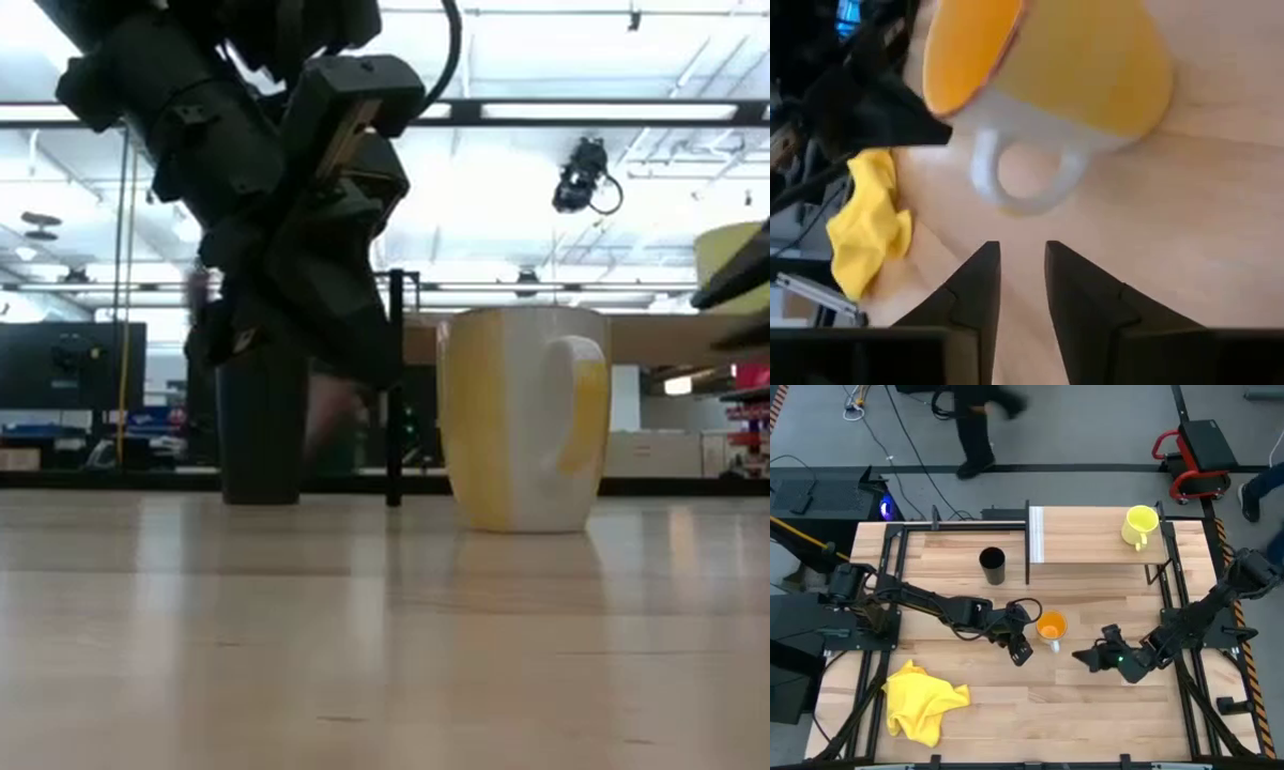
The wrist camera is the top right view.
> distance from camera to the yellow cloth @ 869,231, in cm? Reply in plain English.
The range from the camera to the yellow cloth @ 869,231 is 40.1cm.
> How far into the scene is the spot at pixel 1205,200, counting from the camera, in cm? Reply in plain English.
As far as I can tell, the spot at pixel 1205,200 is 15.9cm from the camera.
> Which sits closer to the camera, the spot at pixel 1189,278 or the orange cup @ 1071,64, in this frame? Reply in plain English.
Out of the spot at pixel 1189,278 and the orange cup @ 1071,64, closest to the camera is the orange cup @ 1071,64.
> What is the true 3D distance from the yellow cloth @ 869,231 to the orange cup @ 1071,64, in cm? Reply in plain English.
The real-world distance between the yellow cloth @ 869,231 and the orange cup @ 1071,64 is approximately 35.7cm.
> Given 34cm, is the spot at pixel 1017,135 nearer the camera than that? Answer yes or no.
Yes.
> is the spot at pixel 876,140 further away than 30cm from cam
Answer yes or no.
No.
